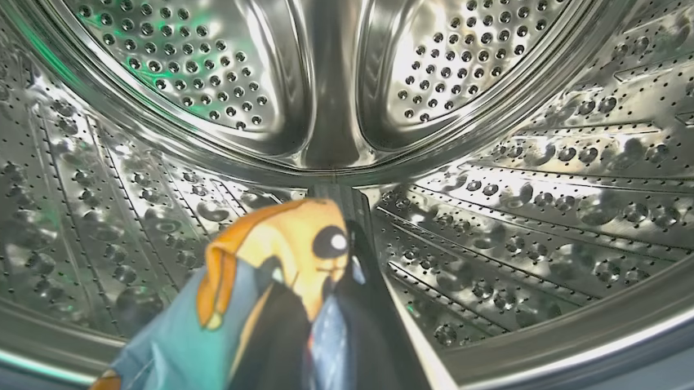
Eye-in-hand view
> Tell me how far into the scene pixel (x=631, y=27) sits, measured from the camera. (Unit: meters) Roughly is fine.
Its depth is about 0.27 m.
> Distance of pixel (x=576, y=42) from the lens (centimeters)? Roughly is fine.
Somewhere near 29 cm.
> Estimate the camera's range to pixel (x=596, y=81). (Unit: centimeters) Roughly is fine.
About 28 cm.
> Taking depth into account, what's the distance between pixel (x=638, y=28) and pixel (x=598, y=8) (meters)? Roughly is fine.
0.03 m
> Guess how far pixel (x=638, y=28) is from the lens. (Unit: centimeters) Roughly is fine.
It's about 27 cm away.
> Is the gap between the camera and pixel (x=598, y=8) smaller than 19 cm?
no
